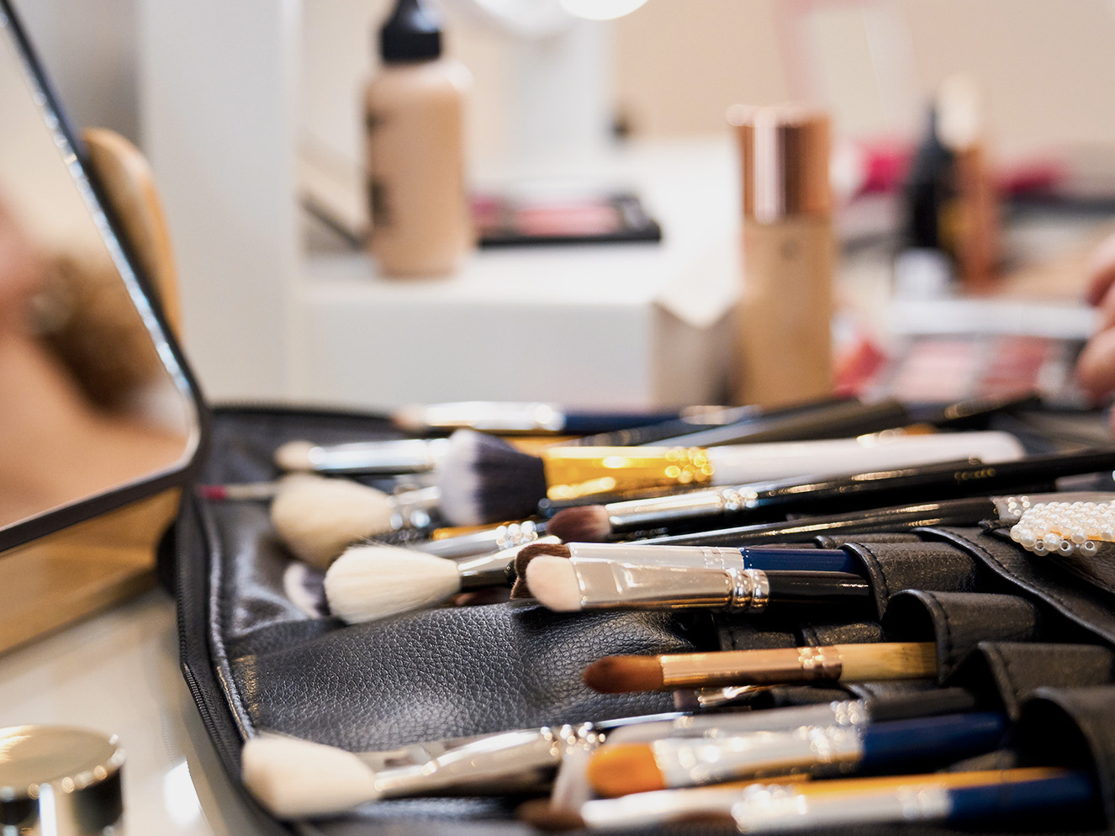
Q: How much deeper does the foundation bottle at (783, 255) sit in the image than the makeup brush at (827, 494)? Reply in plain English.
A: The range offset of the foundation bottle at (783, 255) beyond the makeup brush at (827, 494) is 20.1 cm.
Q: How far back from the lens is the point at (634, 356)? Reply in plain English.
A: The point at (634, 356) sits 58.4 cm from the camera.
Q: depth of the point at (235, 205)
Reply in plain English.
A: The point at (235, 205) sits 60.7 cm from the camera.
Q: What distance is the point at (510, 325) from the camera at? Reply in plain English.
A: Along the camera's viewing axis, the point at (510, 325) is 60.1 cm out.
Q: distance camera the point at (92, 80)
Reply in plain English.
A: The distance between the camera and the point at (92, 80) comes out to 62.8 cm.
